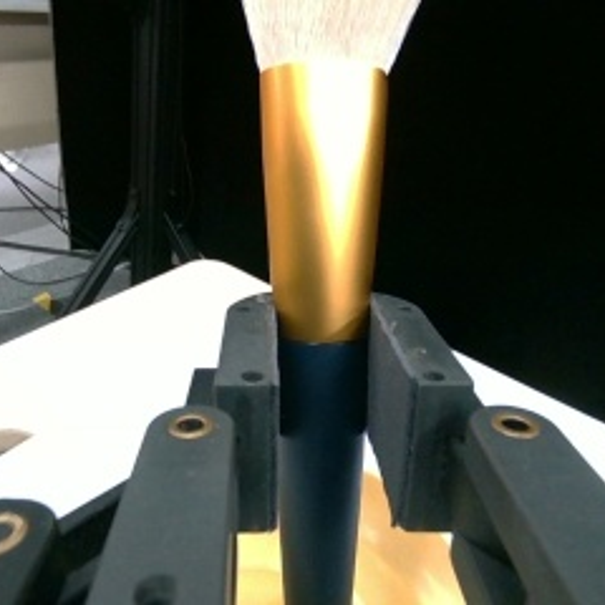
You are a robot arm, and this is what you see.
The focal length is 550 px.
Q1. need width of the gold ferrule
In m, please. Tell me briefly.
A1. Just about 0.02 m.

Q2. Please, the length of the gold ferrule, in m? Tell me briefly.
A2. About 0.04 m.

